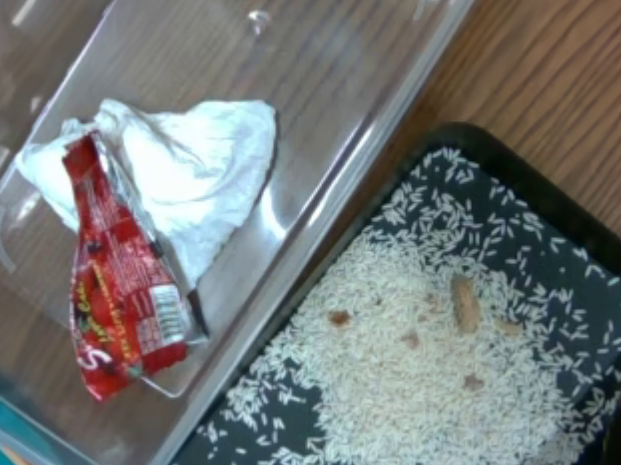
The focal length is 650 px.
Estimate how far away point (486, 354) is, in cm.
34.9
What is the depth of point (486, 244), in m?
0.350
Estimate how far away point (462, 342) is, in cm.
35.1
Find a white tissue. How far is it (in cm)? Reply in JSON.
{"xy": [194, 154], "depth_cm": 34.7}
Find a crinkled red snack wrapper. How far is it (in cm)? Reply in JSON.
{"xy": [132, 320], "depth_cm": 34.2}
